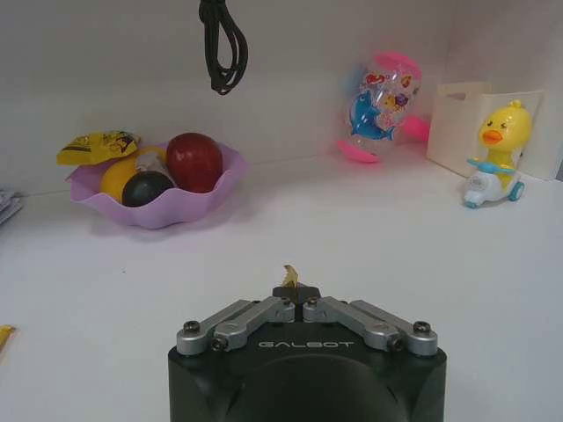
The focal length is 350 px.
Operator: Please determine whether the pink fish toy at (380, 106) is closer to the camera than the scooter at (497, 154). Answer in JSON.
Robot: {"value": false}
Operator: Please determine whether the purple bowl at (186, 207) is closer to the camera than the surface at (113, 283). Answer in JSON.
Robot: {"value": false}
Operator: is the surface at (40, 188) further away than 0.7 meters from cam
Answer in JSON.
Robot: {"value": false}
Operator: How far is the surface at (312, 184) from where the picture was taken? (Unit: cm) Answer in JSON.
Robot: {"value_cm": 51.1}
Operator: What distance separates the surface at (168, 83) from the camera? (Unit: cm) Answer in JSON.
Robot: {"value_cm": 49.9}
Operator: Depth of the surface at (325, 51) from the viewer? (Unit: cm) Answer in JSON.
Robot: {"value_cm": 55.0}
